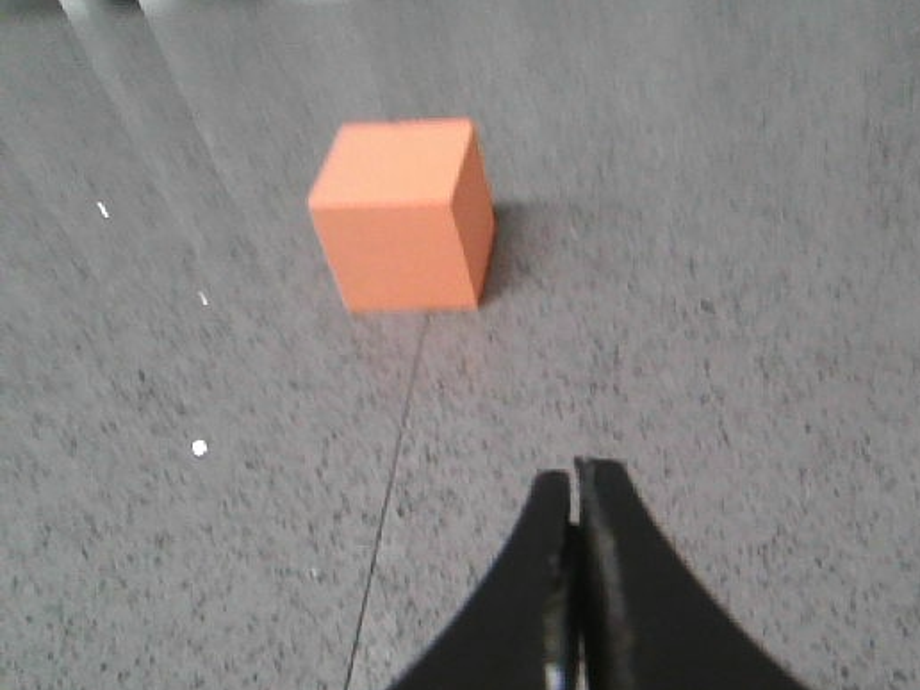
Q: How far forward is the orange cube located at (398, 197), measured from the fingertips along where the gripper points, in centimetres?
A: 25.0 centimetres more.
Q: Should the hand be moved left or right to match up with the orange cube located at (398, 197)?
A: The orange cube located at (398, 197)? left.
